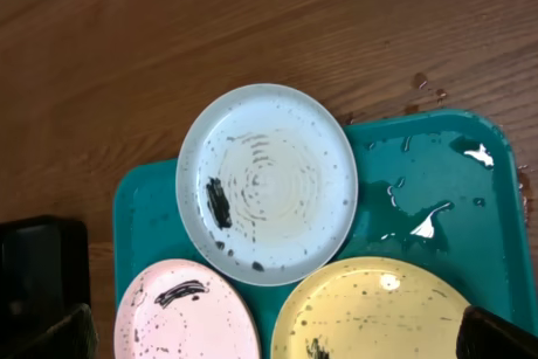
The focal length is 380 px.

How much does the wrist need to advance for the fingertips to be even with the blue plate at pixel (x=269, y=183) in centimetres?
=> 26.3 cm in the pointing direction.
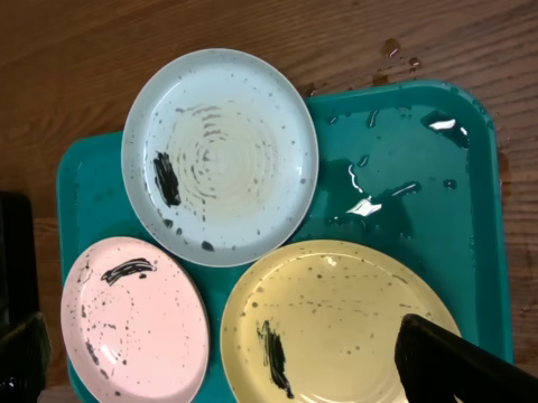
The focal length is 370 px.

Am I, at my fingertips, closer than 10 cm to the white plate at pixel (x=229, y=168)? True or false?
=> False
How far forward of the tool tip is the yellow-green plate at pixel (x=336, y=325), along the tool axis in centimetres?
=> Close to 15.6 cm.
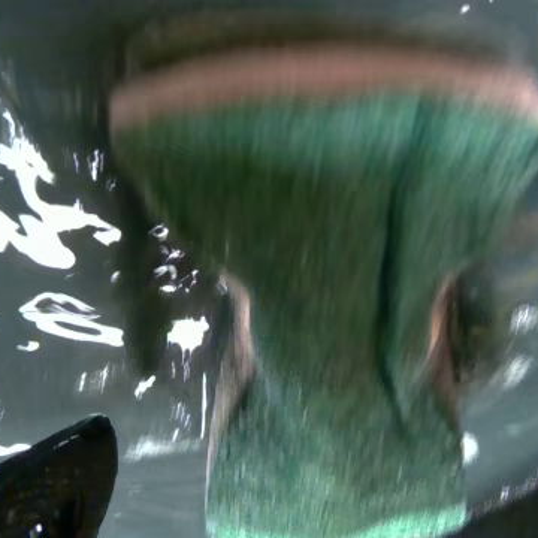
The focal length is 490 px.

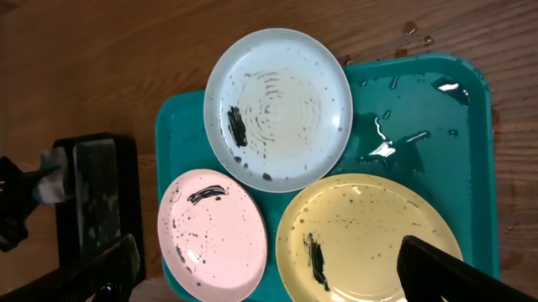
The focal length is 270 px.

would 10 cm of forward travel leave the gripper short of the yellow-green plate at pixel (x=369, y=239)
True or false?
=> True
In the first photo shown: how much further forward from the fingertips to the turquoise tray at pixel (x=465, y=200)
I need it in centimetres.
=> The turquoise tray at pixel (x=465, y=200) is 20.1 cm ahead.
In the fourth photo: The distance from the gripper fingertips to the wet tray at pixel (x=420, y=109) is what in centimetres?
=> About 24.7 cm.
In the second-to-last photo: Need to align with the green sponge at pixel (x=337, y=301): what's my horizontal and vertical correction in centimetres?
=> Move 0.1 cm to the right and 3.3 cm up.
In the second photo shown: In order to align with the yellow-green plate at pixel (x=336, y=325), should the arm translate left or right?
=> Right, as far as I can tell.
